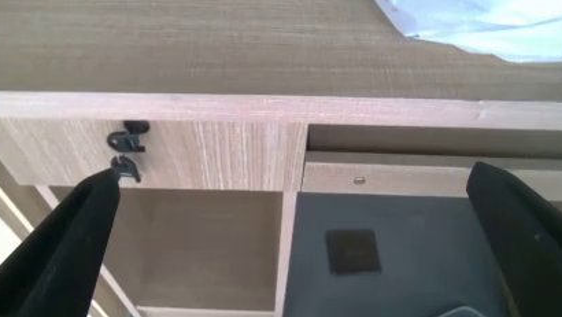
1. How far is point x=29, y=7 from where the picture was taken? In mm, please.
Close to 358 millimeters.
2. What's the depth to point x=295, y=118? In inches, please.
Approximately 13.0 inches.
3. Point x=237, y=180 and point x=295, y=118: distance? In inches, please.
Approximately 4.1 inches.
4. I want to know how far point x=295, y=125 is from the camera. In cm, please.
35.2 centimeters from the camera.
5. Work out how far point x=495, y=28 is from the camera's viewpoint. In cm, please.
I'd estimate 32.5 centimeters.
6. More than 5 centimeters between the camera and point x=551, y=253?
Yes
